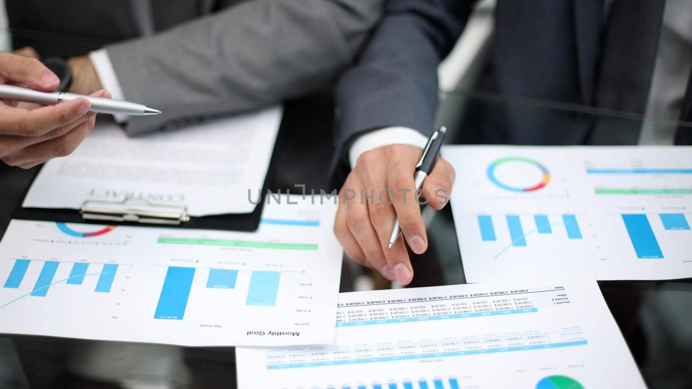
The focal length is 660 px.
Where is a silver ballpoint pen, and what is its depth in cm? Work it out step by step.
Position in the image: (422, 170)
Edges: (389, 246), (443, 126)
Apparent size = sqrt((443 - 389)^2 + (246 - 126)^2) = 132 px
Physical size: about 11.4 cm
Depth = focal length * physical size / apparent size = 660 * 11.4 / 132 = 57.0 cm
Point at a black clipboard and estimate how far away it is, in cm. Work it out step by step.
Position in the image: (190, 224)
Edges: (12, 217), (265, 199)
Apparent size = sqrt((265 - 12)^2 + (217 - 199)^2) = 254 px
Physical size: about 22.9 cm
Depth = focal length * physical size / apparent size = 660 * 22.9 / 254 = 59.5 cm
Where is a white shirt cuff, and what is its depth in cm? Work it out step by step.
Position in the image: (386, 140)
Edges: (349, 150), (424, 135)
Apparent size = sqrt((424 - 349)^2 + (150 - 135)^2) = 76 px
Physical size: about 7.3 cm
Depth = focal length * physical size / apparent size = 660 * 7.3 / 76 = 63.4 cm
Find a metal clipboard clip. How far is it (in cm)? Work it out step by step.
Position in the image: (133, 212)
Edges: (79, 209), (189, 216)
Apparent size = sqrt((189 - 79)^2 + (216 - 209)^2) = 110 px
Physical size: about 9.8 cm
Depth = focal length * physical size / apparent size = 660 * 9.8 / 110 = 58.8 cm
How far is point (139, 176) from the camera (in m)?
0.630
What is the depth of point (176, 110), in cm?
67.5
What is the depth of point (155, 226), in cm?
59.0
